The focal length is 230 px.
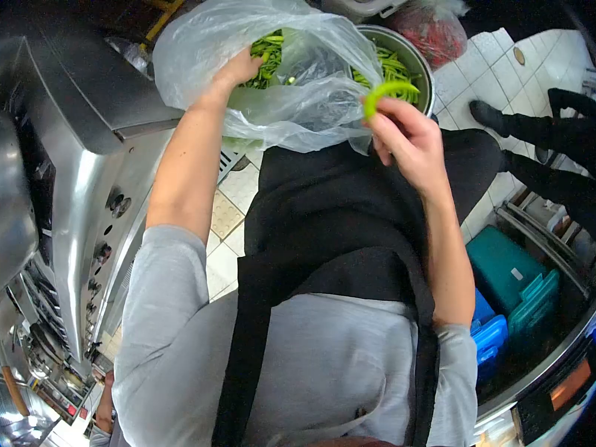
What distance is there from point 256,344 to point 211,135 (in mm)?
256

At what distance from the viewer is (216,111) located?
28.6cm

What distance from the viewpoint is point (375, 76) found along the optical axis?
0.28 m

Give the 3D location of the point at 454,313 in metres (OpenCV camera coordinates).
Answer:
(0.234, 0.132, 0.263)

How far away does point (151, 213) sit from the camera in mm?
223

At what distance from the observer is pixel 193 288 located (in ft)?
0.68

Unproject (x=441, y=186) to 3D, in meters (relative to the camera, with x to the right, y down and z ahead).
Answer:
(0.175, -0.045, 0.236)

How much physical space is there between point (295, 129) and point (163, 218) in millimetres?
208

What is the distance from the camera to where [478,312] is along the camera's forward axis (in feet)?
2.08

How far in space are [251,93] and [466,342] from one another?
1.791 ft

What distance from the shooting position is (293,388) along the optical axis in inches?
5.64

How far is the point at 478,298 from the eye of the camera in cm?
69.0

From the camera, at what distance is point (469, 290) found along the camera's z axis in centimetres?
25.9

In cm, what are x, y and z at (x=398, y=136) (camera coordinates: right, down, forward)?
(11.0, -9.3, 21.9)

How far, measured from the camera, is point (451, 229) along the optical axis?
0.25 metres
